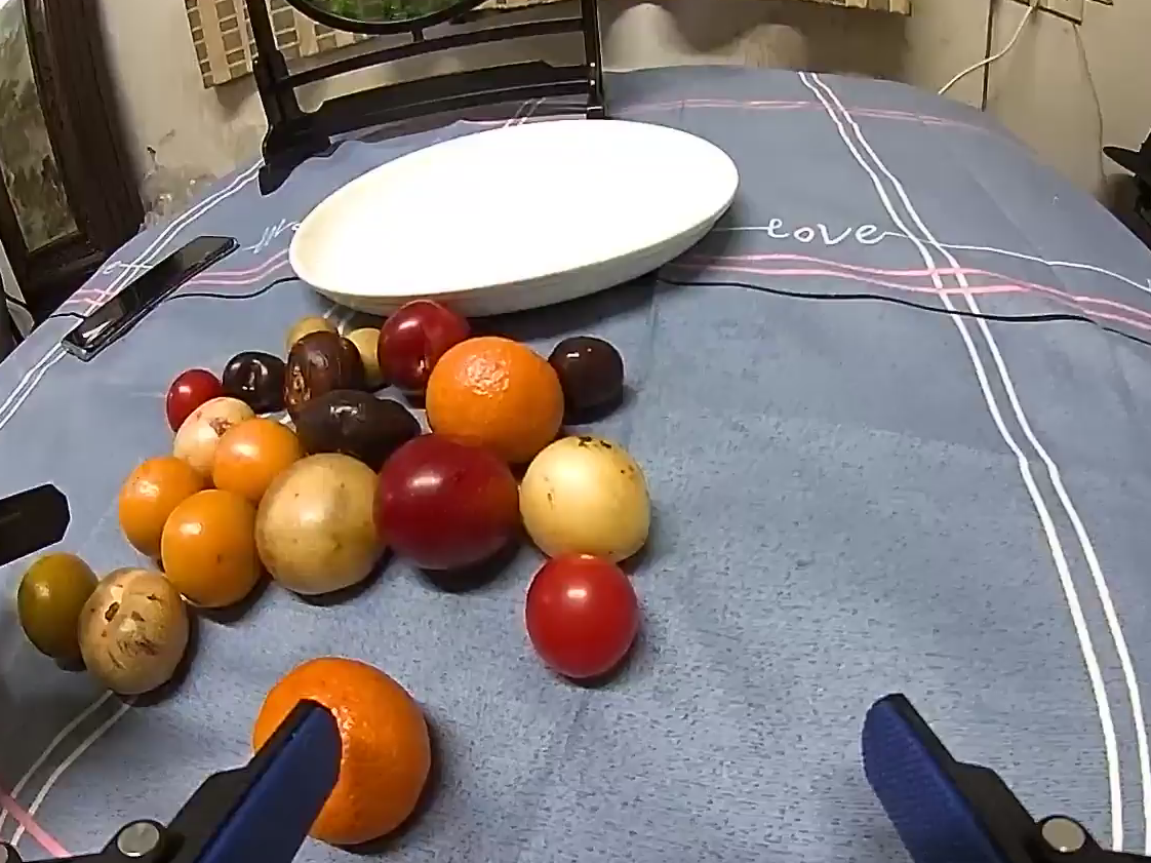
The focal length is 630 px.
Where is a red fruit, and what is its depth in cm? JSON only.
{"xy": [448, 504], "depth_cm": 16.4}
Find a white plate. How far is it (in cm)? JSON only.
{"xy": [494, 221], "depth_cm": 34.5}
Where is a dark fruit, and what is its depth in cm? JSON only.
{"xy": [357, 425], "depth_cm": 19.1}
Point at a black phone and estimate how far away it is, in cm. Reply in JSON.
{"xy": [95, 332], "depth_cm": 34.0}
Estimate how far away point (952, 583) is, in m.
0.16
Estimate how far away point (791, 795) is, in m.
0.13
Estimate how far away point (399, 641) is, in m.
0.17
